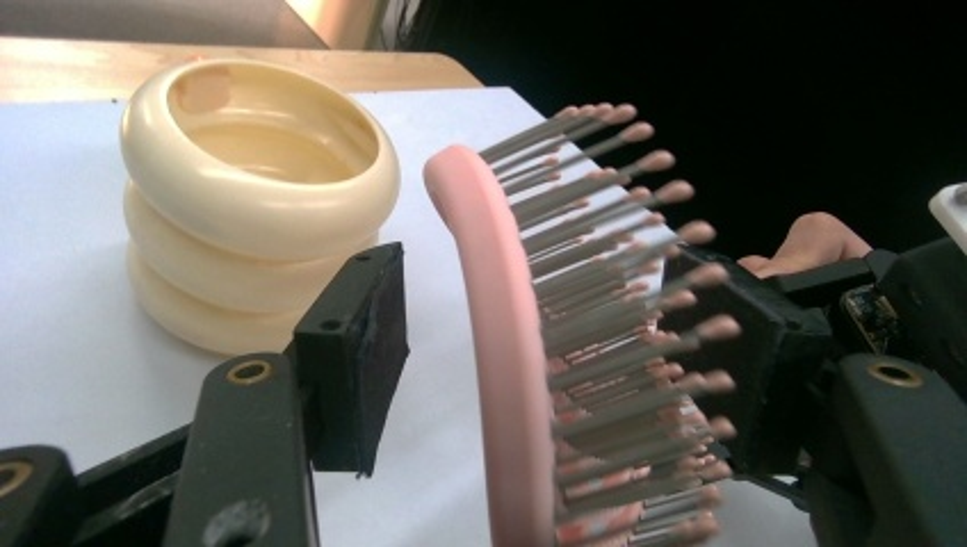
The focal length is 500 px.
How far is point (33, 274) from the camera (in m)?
0.21
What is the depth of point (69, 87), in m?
0.32
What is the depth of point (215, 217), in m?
0.17
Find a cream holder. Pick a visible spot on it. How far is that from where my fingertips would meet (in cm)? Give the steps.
Where the fingertips would meet: at (527, 282), depth: about 11.2 cm
Cream holder: at (261, 153), depth: about 24.1 cm
Forward = object depth - fingertip depth = 24.1 - 11.2 = 12.9 cm
Right of the fingertips: about -11.9 cm
Down from the fingertips: about -6.1 cm
Straight-line distance = sqrt(forward^2 + right^2 + down^2) = sqrt(12.9^2 + (-11.9)^2 + (-6.1)^2) = 18.6 cm
